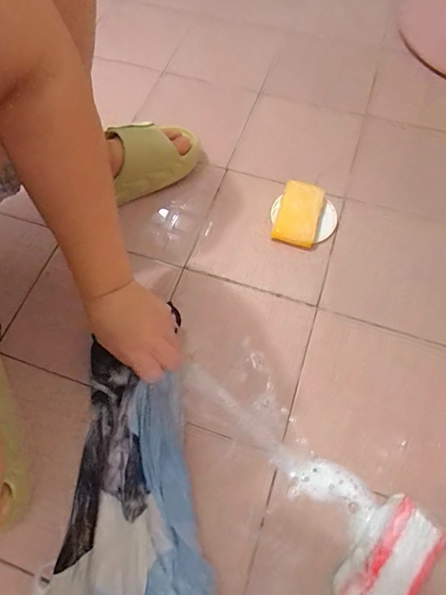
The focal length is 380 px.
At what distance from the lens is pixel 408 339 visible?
1.680 ft

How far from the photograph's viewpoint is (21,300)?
21.37 inches

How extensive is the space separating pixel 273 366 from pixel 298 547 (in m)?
0.202

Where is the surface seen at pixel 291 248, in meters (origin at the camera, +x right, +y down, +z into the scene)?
(0.104, -0.075, 0.572)

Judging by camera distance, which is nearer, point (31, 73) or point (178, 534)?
point (31, 73)

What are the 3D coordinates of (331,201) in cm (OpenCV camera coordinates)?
(17.7, -15.6, 60.8)

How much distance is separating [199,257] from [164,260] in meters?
0.053

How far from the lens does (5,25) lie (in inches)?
9.09

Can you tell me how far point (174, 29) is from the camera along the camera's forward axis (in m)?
0.782

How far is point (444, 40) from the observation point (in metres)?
1.004

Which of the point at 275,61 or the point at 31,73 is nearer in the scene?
the point at 31,73

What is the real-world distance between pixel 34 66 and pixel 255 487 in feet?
1.509

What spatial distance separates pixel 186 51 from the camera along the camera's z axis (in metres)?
0.755

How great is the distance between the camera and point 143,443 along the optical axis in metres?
0.439

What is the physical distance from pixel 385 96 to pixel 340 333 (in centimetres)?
48.7

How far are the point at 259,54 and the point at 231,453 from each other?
0.739 m

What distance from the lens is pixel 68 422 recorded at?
0.481 meters

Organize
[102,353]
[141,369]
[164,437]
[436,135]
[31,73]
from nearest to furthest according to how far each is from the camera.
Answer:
[31,73] < [141,369] < [164,437] < [102,353] < [436,135]

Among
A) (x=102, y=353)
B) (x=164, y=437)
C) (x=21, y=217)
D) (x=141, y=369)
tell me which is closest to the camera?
(x=141, y=369)

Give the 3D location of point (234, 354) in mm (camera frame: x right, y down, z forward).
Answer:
(15, 76, 512)

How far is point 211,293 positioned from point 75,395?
0.743 feet

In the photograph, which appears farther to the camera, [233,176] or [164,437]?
[233,176]

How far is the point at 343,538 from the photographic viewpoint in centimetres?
42.2
